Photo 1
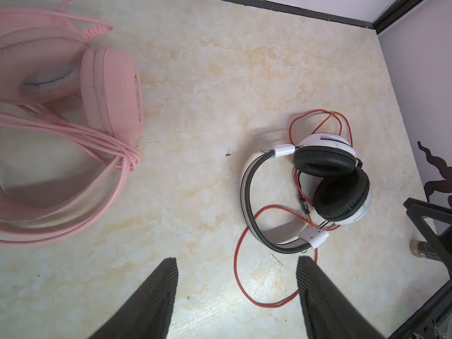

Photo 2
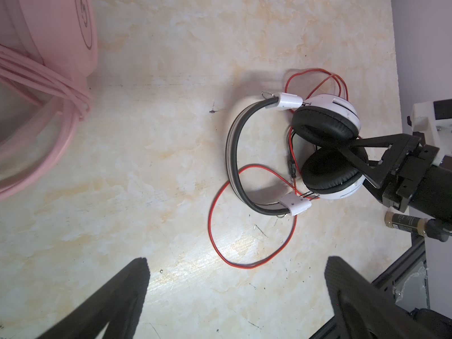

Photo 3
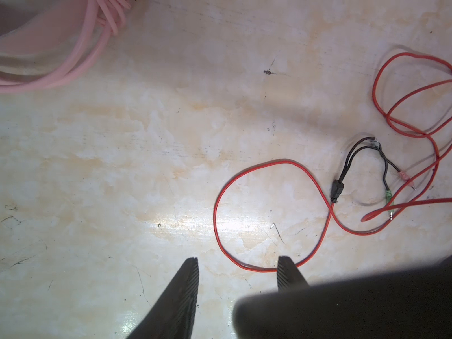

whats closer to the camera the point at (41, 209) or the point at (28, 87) the point at (28, 87)
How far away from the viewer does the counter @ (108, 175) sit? approximately 21 cm
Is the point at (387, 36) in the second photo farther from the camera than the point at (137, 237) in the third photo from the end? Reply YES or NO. YES
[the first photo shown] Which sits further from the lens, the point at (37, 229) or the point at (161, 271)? the point at (37, 229)
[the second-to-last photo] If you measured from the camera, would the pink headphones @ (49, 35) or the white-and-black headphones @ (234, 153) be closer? the pink headphones
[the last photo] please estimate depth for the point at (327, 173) approximately 25 cm
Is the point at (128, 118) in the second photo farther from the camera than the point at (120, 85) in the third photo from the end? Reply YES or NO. YES
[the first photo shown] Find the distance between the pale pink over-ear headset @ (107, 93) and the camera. approximately 19 cm
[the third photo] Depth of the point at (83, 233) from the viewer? approximately 22 cm
